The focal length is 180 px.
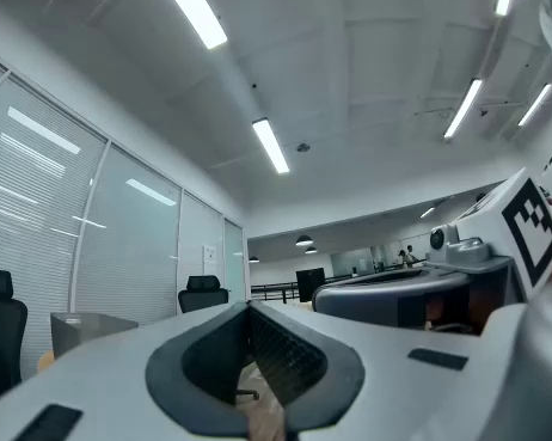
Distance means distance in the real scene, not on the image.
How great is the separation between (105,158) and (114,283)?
110.2 cm

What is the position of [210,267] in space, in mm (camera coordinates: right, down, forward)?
(-929, 694, 2470)

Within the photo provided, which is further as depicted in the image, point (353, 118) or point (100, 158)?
point (353, 118)

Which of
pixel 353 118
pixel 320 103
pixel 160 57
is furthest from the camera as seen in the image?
pixel 353 118

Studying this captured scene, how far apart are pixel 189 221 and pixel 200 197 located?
1.549ft

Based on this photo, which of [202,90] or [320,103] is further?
[320,103]

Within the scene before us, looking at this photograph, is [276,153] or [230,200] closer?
[276,153]

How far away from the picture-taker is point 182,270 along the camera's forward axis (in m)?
1.874

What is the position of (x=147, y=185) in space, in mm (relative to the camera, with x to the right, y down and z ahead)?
(-1339, -359, 1569)

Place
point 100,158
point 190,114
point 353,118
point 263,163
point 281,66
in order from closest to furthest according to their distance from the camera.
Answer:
1. point 100,158
2. point 281,66
3. point 190,114
4. point 353,118
5. point 263,163

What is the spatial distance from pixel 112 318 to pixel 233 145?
10.725 ft

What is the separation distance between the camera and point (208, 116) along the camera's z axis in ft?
8.129

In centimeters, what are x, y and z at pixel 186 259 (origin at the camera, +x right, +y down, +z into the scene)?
(-106.6, 49.8, 199.6)

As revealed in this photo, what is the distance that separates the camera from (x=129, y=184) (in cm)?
134.4

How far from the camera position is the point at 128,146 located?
1.338 meters

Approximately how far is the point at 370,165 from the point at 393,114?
122.9 centimetres

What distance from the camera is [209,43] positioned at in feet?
3.353

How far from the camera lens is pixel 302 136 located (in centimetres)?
331.7

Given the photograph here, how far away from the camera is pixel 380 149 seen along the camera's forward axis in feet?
12.925

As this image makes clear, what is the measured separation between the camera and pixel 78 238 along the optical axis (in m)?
0.819

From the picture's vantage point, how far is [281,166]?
111.48 inches

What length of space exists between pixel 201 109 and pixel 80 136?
1.873 metres

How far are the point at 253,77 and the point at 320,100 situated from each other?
116.9 centimetres
